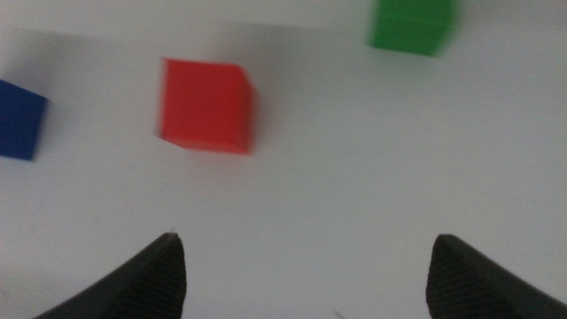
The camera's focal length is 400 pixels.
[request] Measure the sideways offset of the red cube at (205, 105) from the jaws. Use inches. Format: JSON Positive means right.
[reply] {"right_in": -2.1}
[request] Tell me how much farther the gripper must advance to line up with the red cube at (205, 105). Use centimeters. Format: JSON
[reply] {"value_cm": 13.7}
